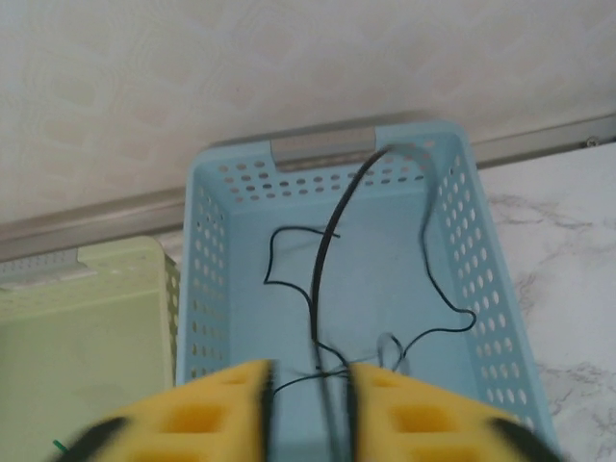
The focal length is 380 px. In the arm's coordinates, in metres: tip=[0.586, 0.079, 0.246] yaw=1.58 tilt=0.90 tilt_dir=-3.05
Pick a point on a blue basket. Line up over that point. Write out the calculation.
Blue basket: at (236, 320)
Where the gripper would land: (340, 402)
Gap right in the picture ≈ -0.085 m
Gap up in the picture ≈ 0.065 m
Picture right, in the arm's axes = (cos(yaw), sin(yaw)) = (cos(1.58), sin(1.58)) = (-0.009, 1.000)
Picture up, in the arm's axes = (-sin(yaw), cos(yaw)) = (-1.000, -0.009)
Move = gap right · picture right + gap up · picture up = -0.085 · (-0.009, 1.000) + 0.065 · (-1.000, -0.009) = (-0.064, -0.086) m
New position = tip + move = (0.586, 0.079) + (-0.064, -0.086) = (0.522, -0.007) m
Distance to move = √((-0.064)² + (-0.086)²) = 0.107 m
Lined up already (within 0.02 m)? 0.107 ≥ 0.02, so no
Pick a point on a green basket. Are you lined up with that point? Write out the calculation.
Green basket: at (89, 313)
Where the gripper would land: (340, 402)
Gap right in the picture ≈ -0.222 m
Gap up in the picture ≈ 0.073 m
Picture right, in the arm's axes = (cos(yaw), sin(yaw)) = (cos(1.58), sin(1.58)) = (-0.009, 1.000)
Picture up, in the arm's axes = (-sin(yaw), cos(yaw)) = (-1.000, -0.009)
Move = gap right · picture right + gap up · picture up = -0.222 · (-0.009, 1.000) + 0.073 · (-1.000, -0.009) = (-0.071, -0.223) m
New position = tip + move = (0.586, 0.079) + (-0.071, -0.223) = (0.515, -0.144) m
Distance to move = √((-0.071)² + (-0.223)²) = 0.234 m
Lined up (within 0.02 m)? 0.234 ≥ 0.02, so no
